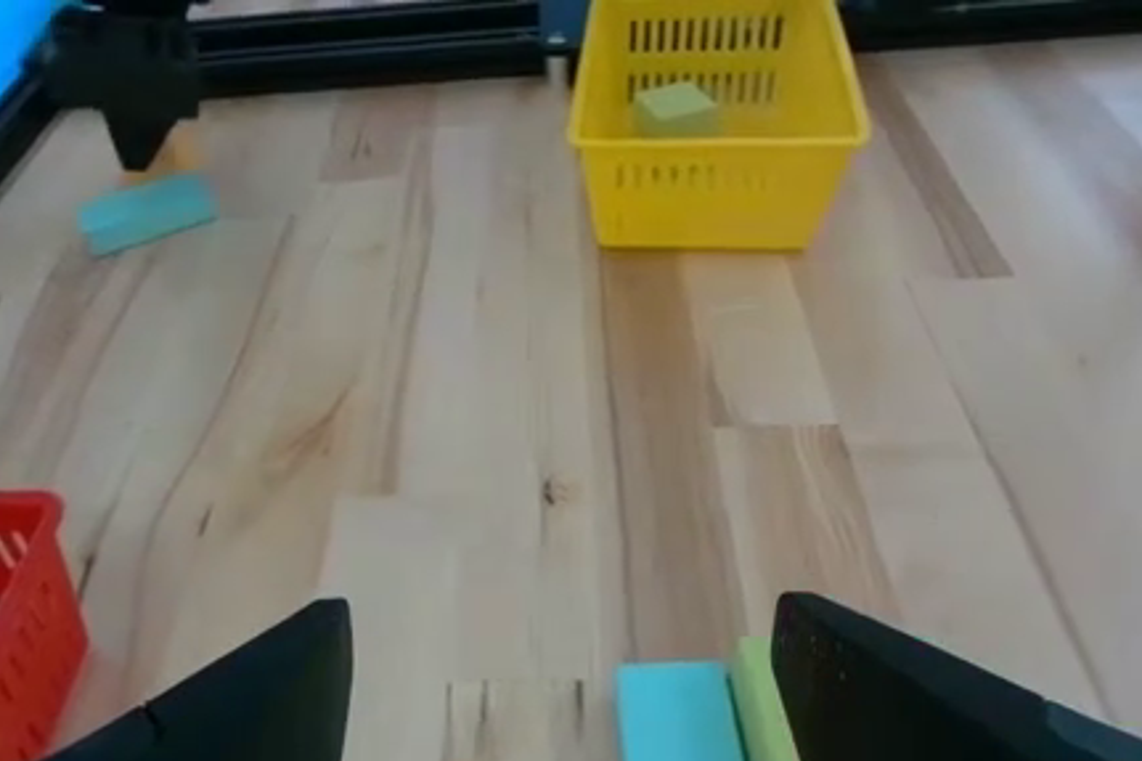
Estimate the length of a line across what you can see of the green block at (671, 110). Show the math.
Real size ≈ 4.0 cm
Endpoints: (631, 110), (716, 110)
Size in the image = 716 - 631 = 85 px
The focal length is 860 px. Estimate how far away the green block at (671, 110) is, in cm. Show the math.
Distance = focal length * real size / size in the image = 860 * 4.0 / 85 = 40.5 cm
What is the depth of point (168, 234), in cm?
42.1
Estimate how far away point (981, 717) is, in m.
0.070
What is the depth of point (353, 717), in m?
0.242
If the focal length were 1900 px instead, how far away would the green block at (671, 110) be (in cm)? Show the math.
Distance = focal length * real size / size in the image = 1900 * 4.0 / 85 = 89.4 cm
